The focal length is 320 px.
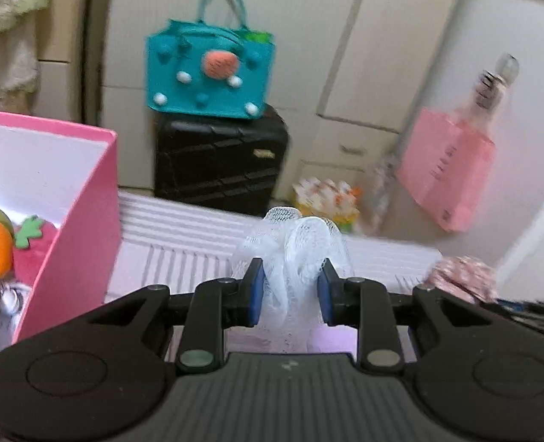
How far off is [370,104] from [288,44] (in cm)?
36.0

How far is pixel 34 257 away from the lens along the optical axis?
18.2 centimetres

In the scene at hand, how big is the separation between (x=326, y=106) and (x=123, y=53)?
65.6 cm

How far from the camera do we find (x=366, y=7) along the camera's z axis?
2.466 feet

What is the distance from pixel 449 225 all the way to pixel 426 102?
0.49 meters

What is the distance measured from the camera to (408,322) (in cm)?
9.3

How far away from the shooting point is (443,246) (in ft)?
2.73

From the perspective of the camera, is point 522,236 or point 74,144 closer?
point 74,144

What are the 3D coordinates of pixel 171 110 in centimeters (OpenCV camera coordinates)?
(-24.9, -26.4, 71.6)

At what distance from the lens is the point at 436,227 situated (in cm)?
87.4

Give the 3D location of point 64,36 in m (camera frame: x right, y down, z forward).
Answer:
(-0.689, -0.572, 0.736)

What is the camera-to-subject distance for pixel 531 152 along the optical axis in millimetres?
544

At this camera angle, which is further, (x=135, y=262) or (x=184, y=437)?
(x=135, y=262)

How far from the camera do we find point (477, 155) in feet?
2.12

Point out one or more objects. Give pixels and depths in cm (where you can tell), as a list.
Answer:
- pink box [84,227]: 16.0 cm
- white mesh puff [291,246]

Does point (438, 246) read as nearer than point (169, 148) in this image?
No

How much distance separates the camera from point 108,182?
197 mm

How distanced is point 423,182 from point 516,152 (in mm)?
302
